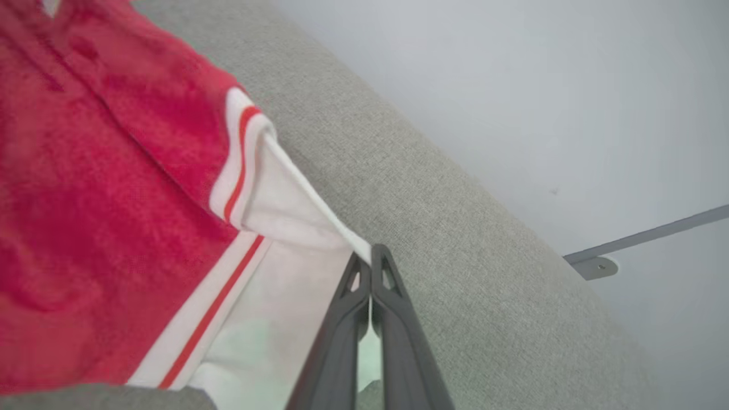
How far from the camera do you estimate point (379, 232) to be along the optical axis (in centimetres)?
20.7

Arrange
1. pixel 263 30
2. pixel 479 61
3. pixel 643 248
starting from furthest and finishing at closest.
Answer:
pixel 643 248, pixel 479 61, pixel 263 30

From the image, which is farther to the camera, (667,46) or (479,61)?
(479,61)

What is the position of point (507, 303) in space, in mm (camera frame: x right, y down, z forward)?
(120, 82, 231)

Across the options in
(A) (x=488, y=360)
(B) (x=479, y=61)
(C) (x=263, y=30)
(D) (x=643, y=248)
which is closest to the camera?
(A) (x=488, y=360)

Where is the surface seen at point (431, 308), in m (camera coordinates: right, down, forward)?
(0.049, 0.074, 0.199)

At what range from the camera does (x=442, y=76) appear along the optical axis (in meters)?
0.35

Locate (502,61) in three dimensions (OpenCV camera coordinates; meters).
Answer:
(0.153, -0.156, 0.303)

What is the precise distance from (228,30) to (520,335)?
35.0cm

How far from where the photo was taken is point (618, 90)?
266mm

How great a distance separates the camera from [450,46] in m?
0.32

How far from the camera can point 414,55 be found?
348mm

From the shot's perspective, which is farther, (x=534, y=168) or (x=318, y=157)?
(x=534, y=168)

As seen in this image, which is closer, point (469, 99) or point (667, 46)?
point (667, 46)

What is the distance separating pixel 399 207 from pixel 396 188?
0.02 metres

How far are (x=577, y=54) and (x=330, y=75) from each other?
0.790ft

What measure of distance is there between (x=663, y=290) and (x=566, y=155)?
32.8cm

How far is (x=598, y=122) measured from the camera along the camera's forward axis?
294mm

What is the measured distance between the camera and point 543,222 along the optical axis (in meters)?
0.42

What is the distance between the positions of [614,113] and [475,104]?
142mm

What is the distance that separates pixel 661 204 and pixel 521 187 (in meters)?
0.15

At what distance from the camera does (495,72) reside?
0.31 m

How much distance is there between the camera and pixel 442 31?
0.31 m
